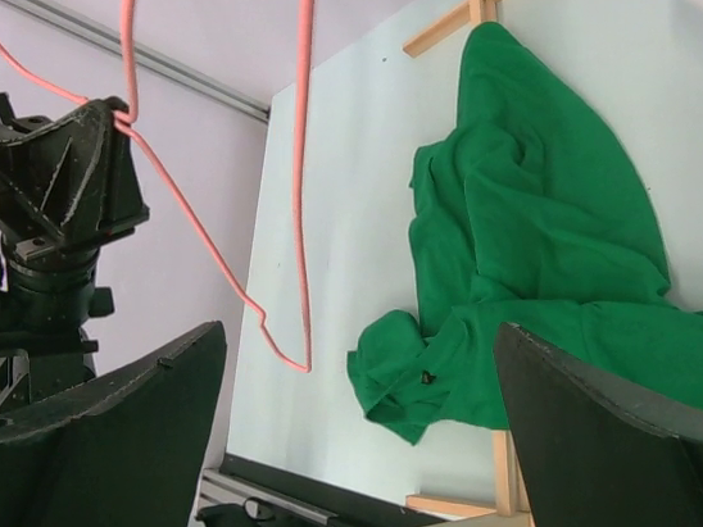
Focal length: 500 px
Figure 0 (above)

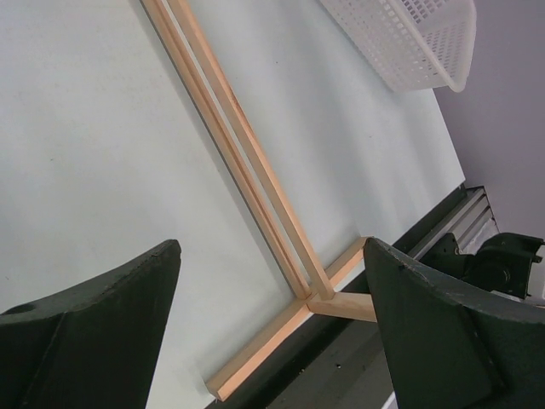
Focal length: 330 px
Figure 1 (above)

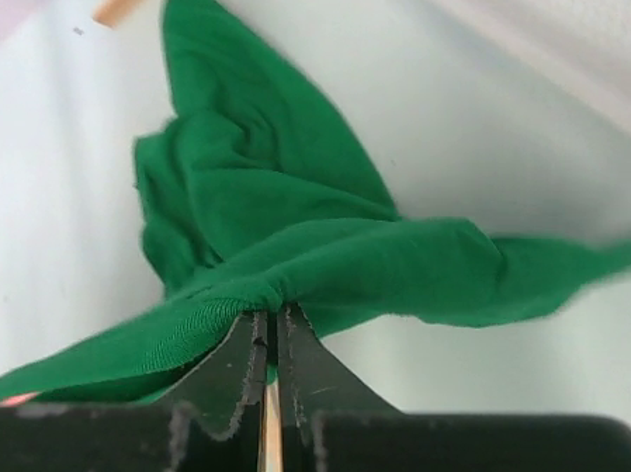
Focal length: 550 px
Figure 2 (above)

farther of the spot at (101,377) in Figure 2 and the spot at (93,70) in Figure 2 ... spot at (93,70) in Figure 2
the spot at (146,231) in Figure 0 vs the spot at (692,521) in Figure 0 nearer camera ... spot at (692,521) in Figure 0
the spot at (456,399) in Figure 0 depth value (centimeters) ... 46.5
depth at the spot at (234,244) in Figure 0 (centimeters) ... 102.3
